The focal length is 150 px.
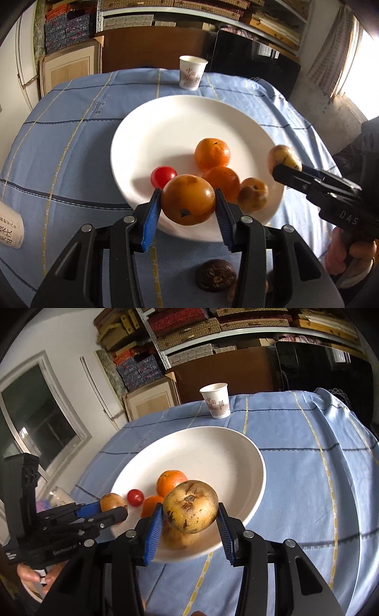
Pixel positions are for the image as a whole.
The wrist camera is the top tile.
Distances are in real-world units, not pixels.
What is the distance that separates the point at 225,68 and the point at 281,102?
0.756 m

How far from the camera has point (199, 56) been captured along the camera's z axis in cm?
95.6

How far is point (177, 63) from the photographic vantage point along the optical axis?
0.982 m

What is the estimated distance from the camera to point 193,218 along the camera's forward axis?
101 millimetres

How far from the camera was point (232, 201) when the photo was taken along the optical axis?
0.486 feet

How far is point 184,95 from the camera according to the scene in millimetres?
267

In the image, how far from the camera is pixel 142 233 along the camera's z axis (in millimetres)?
68

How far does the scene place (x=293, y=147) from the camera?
291mm

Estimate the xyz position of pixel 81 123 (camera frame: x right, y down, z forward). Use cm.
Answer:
(-21.1, -6.5, 22.8)

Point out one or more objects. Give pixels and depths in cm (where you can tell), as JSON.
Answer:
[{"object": "orange persimmon-like fruit", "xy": [188, 200], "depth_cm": 9.8}, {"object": "red cherry tomato", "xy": [163, 176], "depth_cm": 15.5}, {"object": "can", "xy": [11, 227]}, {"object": "white plate", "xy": [151, 133], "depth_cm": 22.5}, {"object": "brownish fruit", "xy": [252, 195], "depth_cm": 15.1}, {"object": "paper cup", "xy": [192, 73], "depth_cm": 31.9}]

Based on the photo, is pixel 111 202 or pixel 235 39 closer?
pixel 111 202

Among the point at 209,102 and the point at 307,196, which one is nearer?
the point at 307,196

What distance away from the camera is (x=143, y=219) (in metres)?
0.078

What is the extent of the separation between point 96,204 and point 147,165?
86 millimetres

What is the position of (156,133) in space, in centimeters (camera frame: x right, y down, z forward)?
(-5.0, -3.8, 22.9)

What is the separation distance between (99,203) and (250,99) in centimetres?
46.0

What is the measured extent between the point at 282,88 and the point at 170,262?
163.2 cm

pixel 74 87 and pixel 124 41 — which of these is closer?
pixel 74 87
